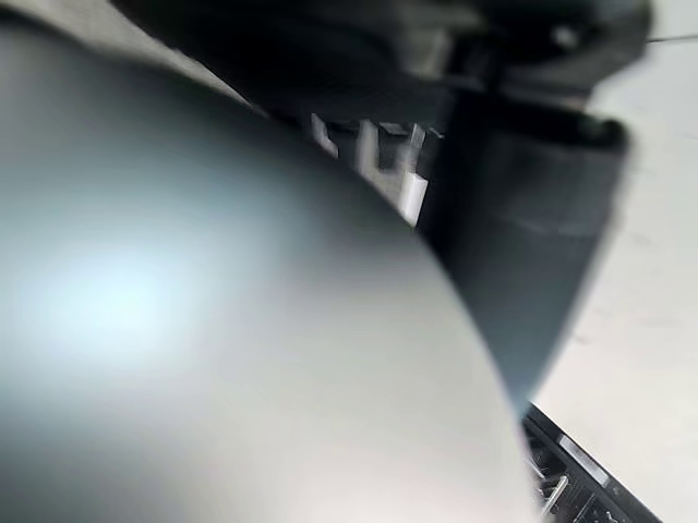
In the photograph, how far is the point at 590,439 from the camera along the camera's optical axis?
38.4cm

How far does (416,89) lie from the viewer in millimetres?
49

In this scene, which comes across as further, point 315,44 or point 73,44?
point 73,44

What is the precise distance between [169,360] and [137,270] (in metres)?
0.02

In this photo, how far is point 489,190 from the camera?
42 millimetres

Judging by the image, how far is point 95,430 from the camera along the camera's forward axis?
0.05 meters

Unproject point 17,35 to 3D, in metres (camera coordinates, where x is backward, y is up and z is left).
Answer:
(-0.084, 0.065, 0.093)

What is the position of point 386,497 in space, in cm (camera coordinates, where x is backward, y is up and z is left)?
(-6.1, -4.1, -0.5)

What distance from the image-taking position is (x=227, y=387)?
60mm

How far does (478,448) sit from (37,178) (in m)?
0.09

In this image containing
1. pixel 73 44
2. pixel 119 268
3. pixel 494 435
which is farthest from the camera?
pixel 73 44

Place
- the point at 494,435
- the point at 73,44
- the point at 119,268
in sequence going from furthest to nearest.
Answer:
1. the point at 73,44
2. the point at 119,268
3. the point at 494,435

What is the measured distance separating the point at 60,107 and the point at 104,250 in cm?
3.6

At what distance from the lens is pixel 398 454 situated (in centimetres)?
6.4

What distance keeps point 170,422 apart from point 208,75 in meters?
0.11

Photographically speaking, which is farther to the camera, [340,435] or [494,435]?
[340,435]

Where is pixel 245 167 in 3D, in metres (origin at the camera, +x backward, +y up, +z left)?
(-0.043, 0.015, 0.015)

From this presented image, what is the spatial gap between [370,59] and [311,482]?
0.07 meters

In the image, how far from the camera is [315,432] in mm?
62

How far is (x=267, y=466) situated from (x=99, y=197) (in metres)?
0.06

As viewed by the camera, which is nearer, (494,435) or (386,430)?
(494,435)

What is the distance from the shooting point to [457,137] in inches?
1.72

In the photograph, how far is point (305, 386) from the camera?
6.4 cm
